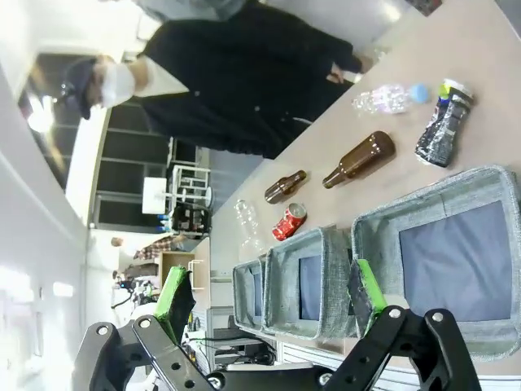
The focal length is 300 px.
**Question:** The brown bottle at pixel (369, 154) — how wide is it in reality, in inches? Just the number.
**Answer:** 2.0

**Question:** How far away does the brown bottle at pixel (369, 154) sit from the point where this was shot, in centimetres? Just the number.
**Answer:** 51.0

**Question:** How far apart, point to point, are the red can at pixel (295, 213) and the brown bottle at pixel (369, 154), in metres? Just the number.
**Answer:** 0.318

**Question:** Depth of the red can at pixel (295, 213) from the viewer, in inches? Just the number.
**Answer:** 30.9

